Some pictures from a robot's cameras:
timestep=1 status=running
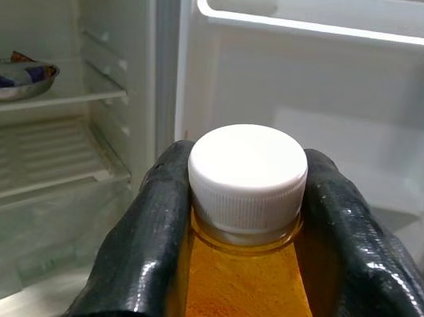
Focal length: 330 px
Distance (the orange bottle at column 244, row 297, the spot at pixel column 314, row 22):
348 mm.
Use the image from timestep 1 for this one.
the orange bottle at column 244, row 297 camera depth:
84 mm.
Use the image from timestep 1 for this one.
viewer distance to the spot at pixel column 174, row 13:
412 mm.
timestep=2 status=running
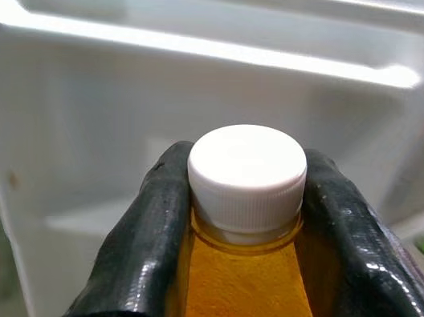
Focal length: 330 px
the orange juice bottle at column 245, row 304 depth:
85 mm.
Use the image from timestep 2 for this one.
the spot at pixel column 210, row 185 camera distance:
69 mm.
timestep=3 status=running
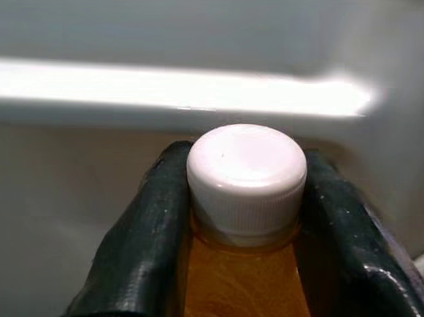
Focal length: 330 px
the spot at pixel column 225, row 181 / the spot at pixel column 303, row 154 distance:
20 mm.
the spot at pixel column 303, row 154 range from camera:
73 mm.
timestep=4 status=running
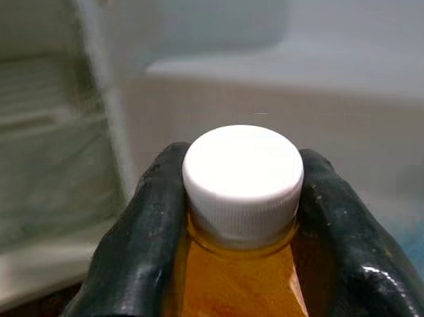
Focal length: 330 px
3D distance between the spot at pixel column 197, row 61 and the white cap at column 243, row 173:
199 mm.
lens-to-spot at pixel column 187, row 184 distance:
71 mm.
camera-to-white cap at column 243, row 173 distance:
71 mm.
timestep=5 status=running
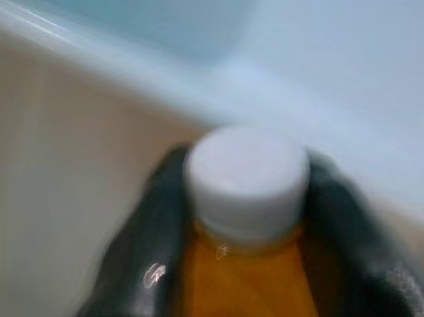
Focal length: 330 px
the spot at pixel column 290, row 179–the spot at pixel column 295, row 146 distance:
9 mm.
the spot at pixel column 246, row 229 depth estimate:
70 mm.
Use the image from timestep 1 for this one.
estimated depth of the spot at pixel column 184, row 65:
351 mm.
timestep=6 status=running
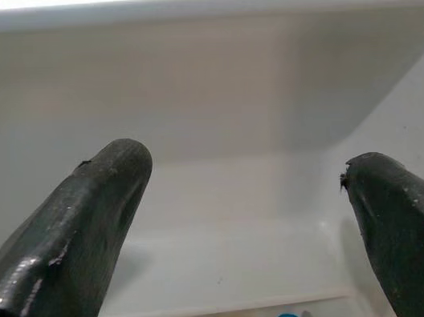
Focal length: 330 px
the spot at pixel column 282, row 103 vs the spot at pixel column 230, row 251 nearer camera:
The spot at pixel column 282, row 103.
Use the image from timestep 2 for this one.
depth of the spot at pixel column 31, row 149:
305 mm.
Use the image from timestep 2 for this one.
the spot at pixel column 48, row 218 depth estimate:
338 mm.
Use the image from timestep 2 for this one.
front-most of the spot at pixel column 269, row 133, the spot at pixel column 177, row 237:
The spot at pixel column 177, row 237.
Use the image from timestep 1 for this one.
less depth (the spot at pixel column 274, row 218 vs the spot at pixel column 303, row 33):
The spot at pixel column 274, row 218.
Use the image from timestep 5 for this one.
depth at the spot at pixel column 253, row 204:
68 mm.
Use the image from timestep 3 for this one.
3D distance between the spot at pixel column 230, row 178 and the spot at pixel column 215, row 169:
4 mm.
